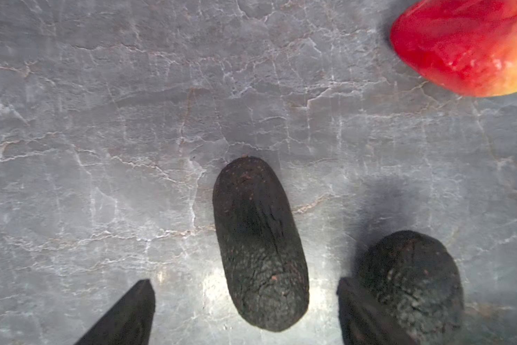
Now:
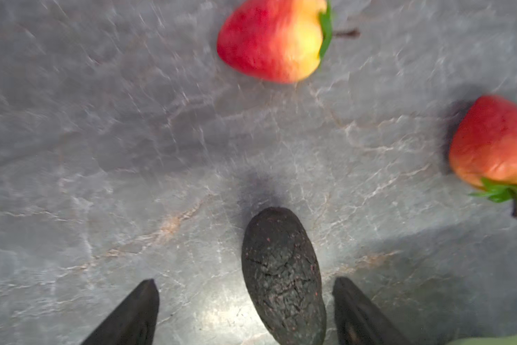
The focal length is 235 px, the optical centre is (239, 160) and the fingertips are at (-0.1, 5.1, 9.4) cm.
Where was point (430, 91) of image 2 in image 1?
out of view
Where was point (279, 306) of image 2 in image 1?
[419, 344]
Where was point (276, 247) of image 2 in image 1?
[434, 283]
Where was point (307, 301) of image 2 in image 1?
out of view
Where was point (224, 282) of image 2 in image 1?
[321, 288]
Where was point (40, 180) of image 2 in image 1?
[157, 132]
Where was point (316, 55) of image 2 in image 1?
out of view
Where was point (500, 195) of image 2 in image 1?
out of view
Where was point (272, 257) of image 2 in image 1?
[427, 292]
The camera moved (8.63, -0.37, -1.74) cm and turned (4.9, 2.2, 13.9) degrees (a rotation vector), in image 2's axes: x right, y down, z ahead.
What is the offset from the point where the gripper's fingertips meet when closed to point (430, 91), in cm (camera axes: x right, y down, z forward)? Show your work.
Same point in image 1: out of view, so can't triangulate
Depth by eye ≈ 19.3 cm
Right of the camera ≈ 15.7 cm
Down from the camera ≈ -5.3 cm
From the fingertips = (right, down, depth) − fingertips = (15.7, -5.3, 19.3) − (-0.1, 5.1, 9.4) = (15.8, -10.4, 9.9) cm
Between the fingers? no
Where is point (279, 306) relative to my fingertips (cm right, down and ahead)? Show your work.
Same point in image 1: (419, 344)
Lens distortion: small
Corrected for the turn = (419, 344) rotated by (-4.9, -2.2, -13.9) degrees = (458, 321)
Shift in x = 458 − 279 = 179 px
Pixels from centre = 458 − 239 = 219 px
Depth = (focal length × move right − pixels from centre × move ahead) / shift = (235 × 8.63 − 219 × (-1.74)) / 179 = (2028.05 − (-381.06)) / 179 = 2409.11 / 179 = 13.5 cm
Right of the camera ≈ 2.3 cm
Down from the camera ≈ 7.8 cm
From the fingertips = (right, down, depth) − fingertips = (2.3, 7.8, 13.5) − (-0.1, 5.1, 9.4) = (2.4, 2.7, 4.1) cm
Between the fingers? no
